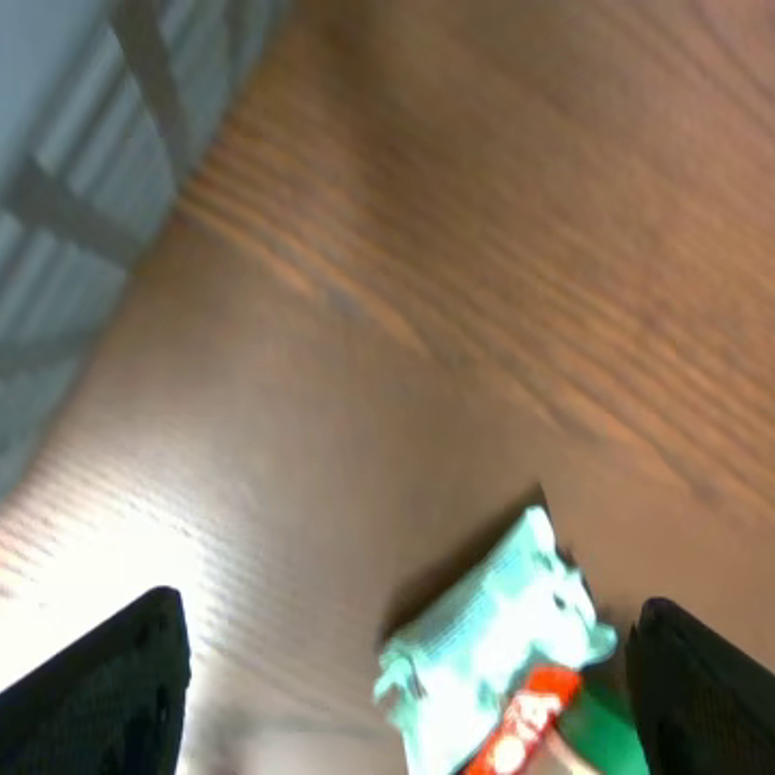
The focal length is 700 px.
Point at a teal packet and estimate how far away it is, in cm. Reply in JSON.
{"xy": [509, 623], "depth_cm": 33.3}
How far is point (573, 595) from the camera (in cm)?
35.4
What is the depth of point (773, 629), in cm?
39.4
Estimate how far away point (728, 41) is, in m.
0.367
